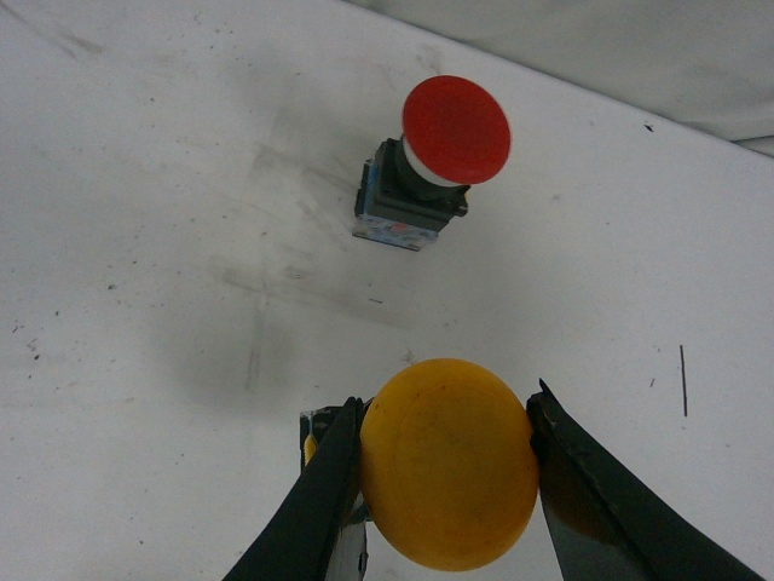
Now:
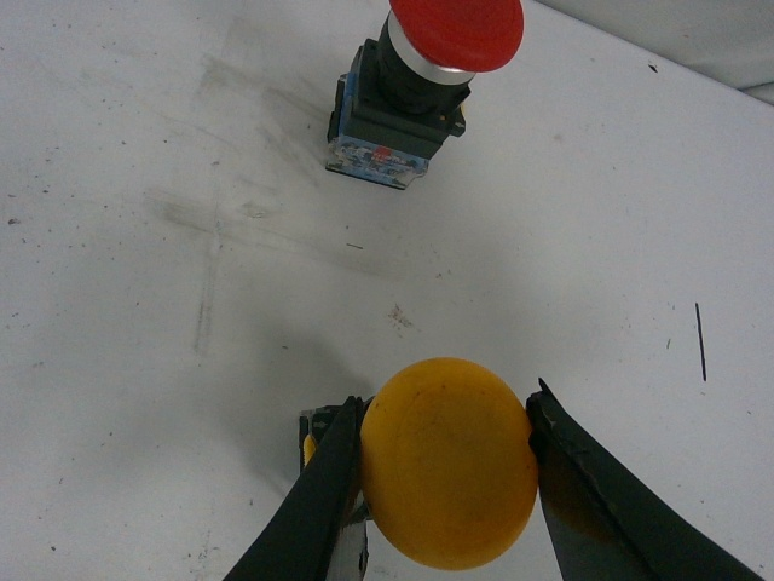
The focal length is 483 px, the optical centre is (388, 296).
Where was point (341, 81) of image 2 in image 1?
[367, 166]
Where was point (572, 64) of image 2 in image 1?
[572, 129]
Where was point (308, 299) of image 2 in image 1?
[337, 346]
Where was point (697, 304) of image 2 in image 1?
[681, 346]
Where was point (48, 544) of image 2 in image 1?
[138, 538]
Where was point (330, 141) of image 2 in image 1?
[357, 215]
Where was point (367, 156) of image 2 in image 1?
[386, 228]
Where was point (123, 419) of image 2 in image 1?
[192, 443]
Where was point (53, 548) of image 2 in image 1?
[141, 542]
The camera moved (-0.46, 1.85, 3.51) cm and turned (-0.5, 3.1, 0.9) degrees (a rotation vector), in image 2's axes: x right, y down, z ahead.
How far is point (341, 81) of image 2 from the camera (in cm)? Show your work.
Match in image 1: (367, 166)
Lens distortion: small
With the camera's turn undone = (367, 166) rotated by (0.5, -3.1, -0.9) degrees = (339, 161)
Parallax in y = 161 − 81 = 80 px
Pixels from centre = 161 − 296 = -135 px
Depth = (focal length × move down − pixels from centre × move ahead) ÷ parallax = (483 × 1.85 − (-135) × 3.51) ÷ 80 = (893.55 − (-473.85)) ÷ 80 = 1367.4 ÷ 80 = 17.1 cm
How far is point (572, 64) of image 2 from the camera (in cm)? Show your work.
Match in image 1: (572, 129)
Lens distortion: small
With the camera's turn undone = (572, 129) rotated by (0.5, -3.1, -0.9) degrees = (541, 125)
Parallax in y = 125 − 64 = 61 px
Pixels from centre = 125 − 296 = -171 px
Depth = (focal length × move down − pixels from centre × move ahead) ÷ parallax = (483 × 1.85 − (-171) × 3.51) ÷ 61 = (893.55 − (-600.21)) ÷ 61 = 1493.76 ÷ 61 = 24.5 cm
